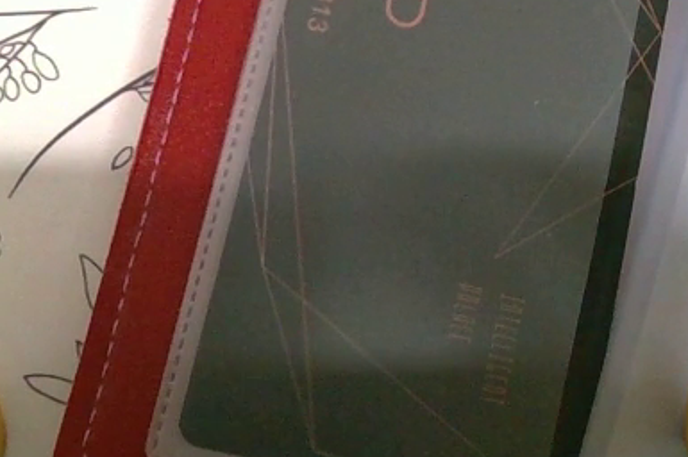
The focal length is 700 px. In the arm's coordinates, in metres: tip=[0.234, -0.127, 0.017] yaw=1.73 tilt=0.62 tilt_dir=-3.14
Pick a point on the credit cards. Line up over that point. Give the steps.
Credit cards: pixel (442, 200)
Where the gripper would land: (344, 400)
Offset right in the image ~ 0.013 m
Offset up in the image ~ 0.027 m
Image right, in the arm's axes = (cos(yaw), sin(yaw)) = (cos(1.73), sin(1.73)) = (-0.159, 0.987)
Image up, in the arm's axes = (-sin(yaw), cos(yaw)) = (-0.987, -0.159)
Move = offset right * image right + offset up * image up = 0.013 * (-0.159, 0.987) + 0.027 * (-0.987, -0.159) = (-0.029, 0.009) m
Goal = tip + move = (0.234, -0.127) + (-0.029, 0.009) = (0.205, -0.118) m
Distance to move = sqrt((-0.029)**2 + 0.009**2) = 0.030 m
Lined up to begin with (within 0.02 m)? 0.030 >= 0.02, so no
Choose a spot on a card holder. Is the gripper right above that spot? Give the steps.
Card holder: pixel (168, 184)
Where the gripper would land: (344, 400)
Offset right in the image ~ -0.024 m
Offset up in the image ~ 0.029 m
Image right, in the arm's axes = (cos(yaw), sin(yaw)) = (cos(1.73), sin(1.73)) = (-0.159, 0.987)
Image up, in the arm's axes = (-sin(yaw), cos(yaw)) = (-0.987, -0.159)
Move = offset right * image right + offset up * image up = -0.024 * (-0.159, 0.987) + 0.029 * (-0.987, -0.159) = (-0.025, -0.028) m
Goal = tip + move = (0.234, -0.127) + (-0.025, -0.028) = (0.209, -0.155) m
Distance to move = sqrt((-0.025)**2 + (-0.028)**2) = 0.038 m
Lined up (within 0.02 m)? 0.038 >= 0.02, so no
